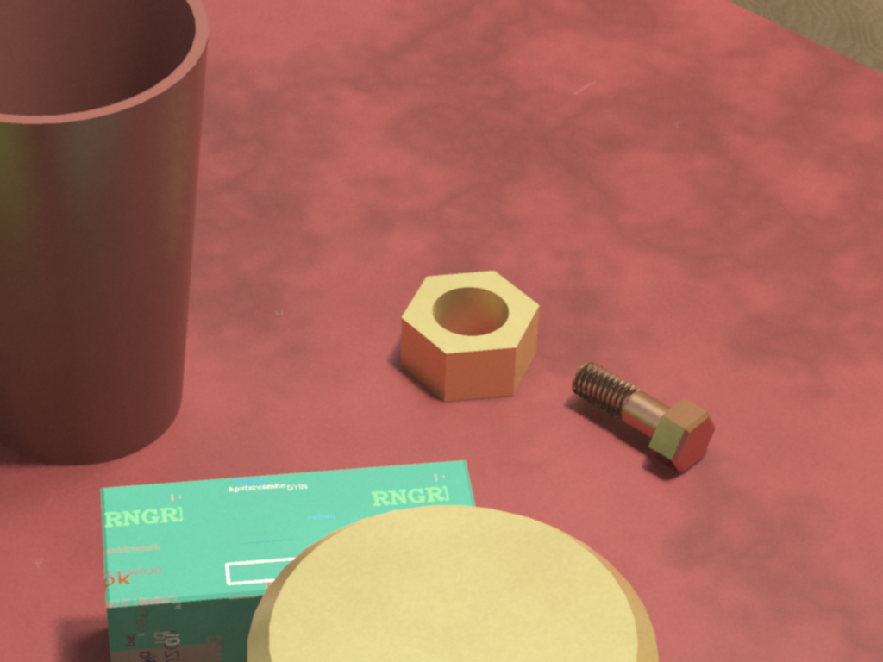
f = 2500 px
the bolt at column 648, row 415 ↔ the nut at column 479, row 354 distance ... 4.7 centimeters
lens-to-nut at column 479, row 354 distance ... 65.1 centimeters
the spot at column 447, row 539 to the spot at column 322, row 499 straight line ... 10.3 centimeters
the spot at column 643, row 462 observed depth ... 64.4 centimeters
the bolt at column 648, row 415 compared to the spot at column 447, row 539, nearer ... the spot at column 447, row 539
